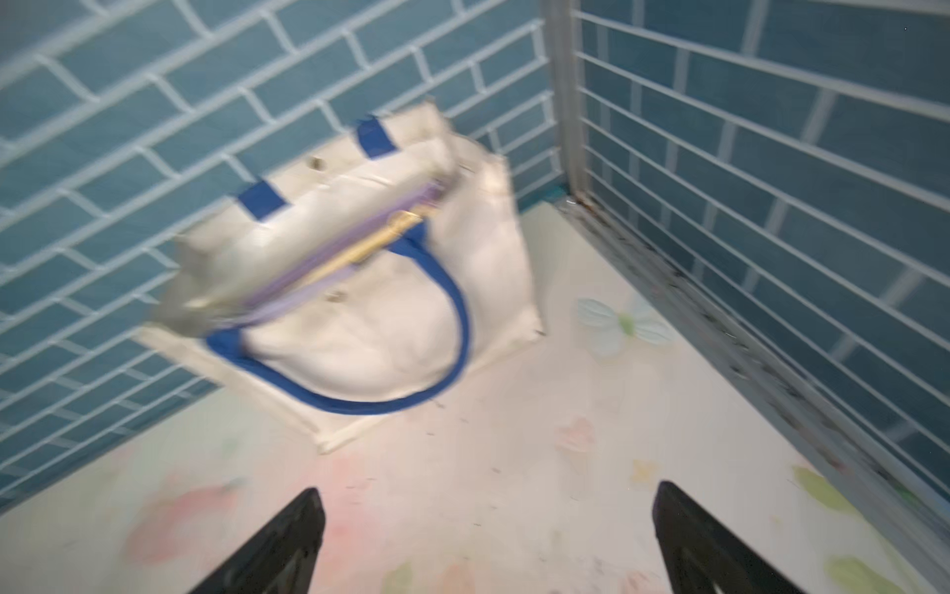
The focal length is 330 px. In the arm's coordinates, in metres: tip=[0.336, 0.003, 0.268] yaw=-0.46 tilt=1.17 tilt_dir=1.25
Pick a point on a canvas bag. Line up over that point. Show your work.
Canvas bag: pixel (367, 343)
Going straight down, the gripper lands at: (576, 565)
Error right in the picture ~ -0.137 m
Error up in the picture ~ 0.139 m
Picture right, in the arm's axes = (cos(yaw), sin(yaw)) = (cos(-0.46), sin(-0.46)) = (0.896, -0.444)
Picture up, in the arm's axes = (-sin(yaw), cos(yaw)) = (0.444, 0.896)
Move = error right * picture right + error up * picture up = -0.137 * (0.896, -0.444) + 0.139 * (0.444, 0.896) = (-0.061, 0.185) m
New position = tip + move = (0.336, 0.003) + (-0.061, 0.185) = (0.275, 0.188) m
Length of the move = sqrt((-0.061)**2 + 0.185**2) = 0.195 m
Already lined up (within 0.02 m)? 0.195 >= 0.02, so no
